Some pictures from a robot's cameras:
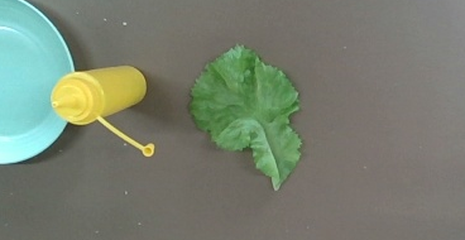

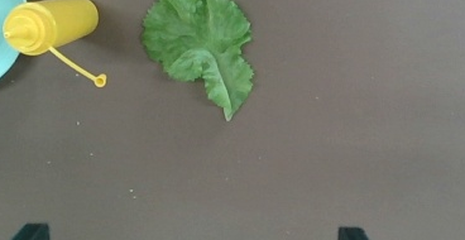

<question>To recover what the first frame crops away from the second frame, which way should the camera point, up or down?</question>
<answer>down</answer>
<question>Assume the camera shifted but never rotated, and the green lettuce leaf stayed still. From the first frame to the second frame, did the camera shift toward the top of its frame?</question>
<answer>no</answer>
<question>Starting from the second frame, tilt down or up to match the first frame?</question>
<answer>up</answer>
